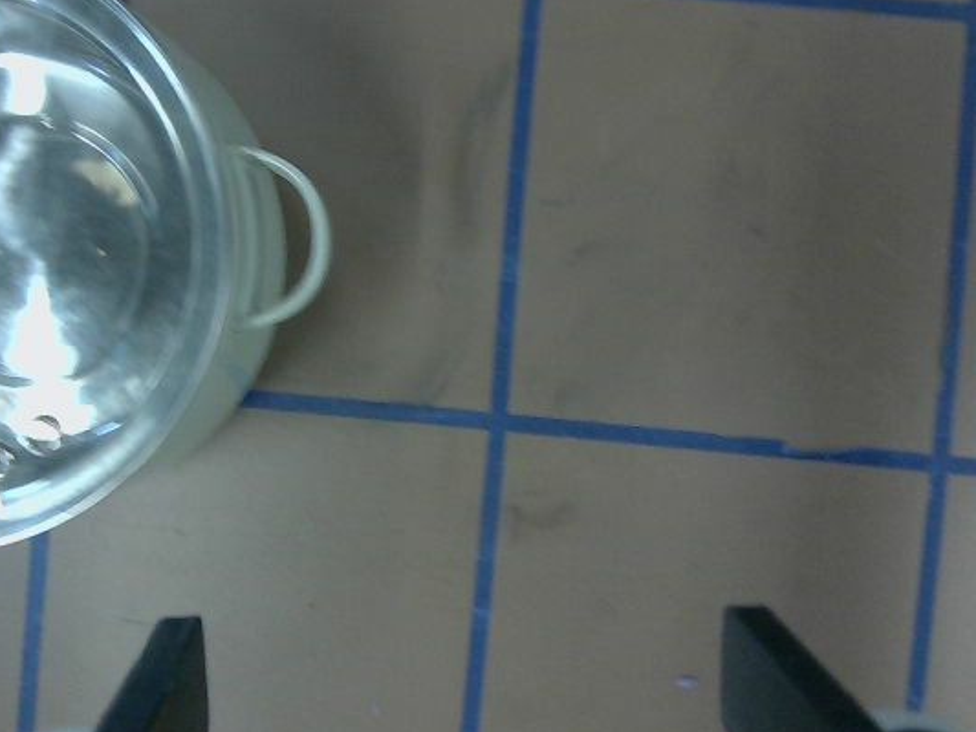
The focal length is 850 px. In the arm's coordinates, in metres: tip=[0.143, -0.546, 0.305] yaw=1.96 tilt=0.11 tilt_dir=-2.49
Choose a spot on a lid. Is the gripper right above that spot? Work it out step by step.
Lid: pixel (17, 238)
Where the gripper would land: (434, 428)
Gap right in the image ~ -0.169 m
Gap up in the image ~ 0.095 m
Image right, in the arm's axes = (cos(yaw), sin(yaw)) = (cos(1.96), sin(1.96)) = (-0.379, 0.925)
Image up, in the arm's axes = (-sin(yaw), cos(yaw)) = (-0.925, -0.379)
Move = gap right * image right + gap up * image up = -0.169 * (-0.379, 0.925) + 0.095 * (-0.925, -0.379) = (-0.024, -0.192) m
New position = tip + move = (0.143, -0.546) + (-0.024, -0.192) = (0.119, -0.738) m
Length of the move = sqrt((-0.024)**2 + (-0.192)**2) = 0.193 m
Lined up (within 0.02 m)? 0.193 >= 0.02, so no
